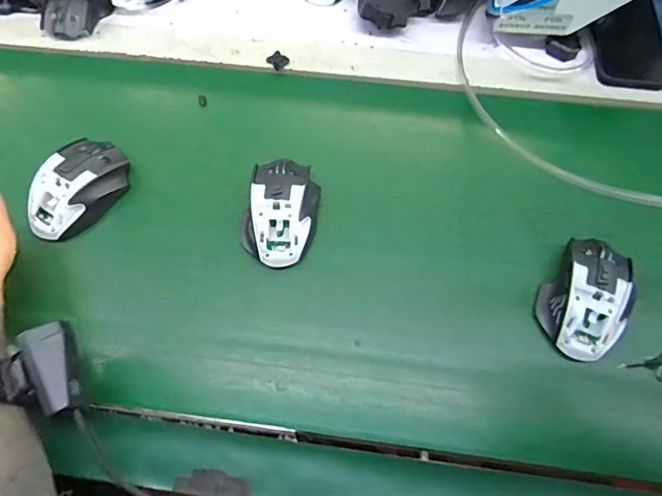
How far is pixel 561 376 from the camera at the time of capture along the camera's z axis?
1.367 ft

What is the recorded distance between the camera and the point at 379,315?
45.4 centimetres

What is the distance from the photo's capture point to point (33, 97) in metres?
0.548

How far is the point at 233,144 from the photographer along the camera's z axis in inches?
20.81

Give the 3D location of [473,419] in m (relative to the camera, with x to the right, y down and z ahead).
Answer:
(0.125, 0.151, 0.402)

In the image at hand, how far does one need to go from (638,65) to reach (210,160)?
2.052 ft

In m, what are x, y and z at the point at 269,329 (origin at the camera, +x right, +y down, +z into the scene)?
(-0.059, 0.078, 0.437)

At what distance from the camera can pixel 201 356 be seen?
42.3cm

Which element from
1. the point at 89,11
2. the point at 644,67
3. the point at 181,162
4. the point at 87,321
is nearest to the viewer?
the point at 87,321

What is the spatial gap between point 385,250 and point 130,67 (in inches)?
15.13

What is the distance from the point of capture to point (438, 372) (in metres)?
0.415

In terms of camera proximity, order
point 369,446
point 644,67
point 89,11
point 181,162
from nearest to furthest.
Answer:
point 369,446, point 181,162, point 89,11, point 644,67

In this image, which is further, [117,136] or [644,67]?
[644,67]

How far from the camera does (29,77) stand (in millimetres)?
560

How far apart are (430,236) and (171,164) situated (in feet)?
0.977

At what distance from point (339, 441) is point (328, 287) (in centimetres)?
14.6

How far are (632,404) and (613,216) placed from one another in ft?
0.618

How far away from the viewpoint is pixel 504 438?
0.400 meters

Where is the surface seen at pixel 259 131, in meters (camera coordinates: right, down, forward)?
(-0.083, -0.136, 0.535)

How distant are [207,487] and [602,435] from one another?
0.340 m

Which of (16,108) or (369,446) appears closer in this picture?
(369,446)

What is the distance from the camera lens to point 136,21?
0.603m

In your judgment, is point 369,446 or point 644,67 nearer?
point 369,446
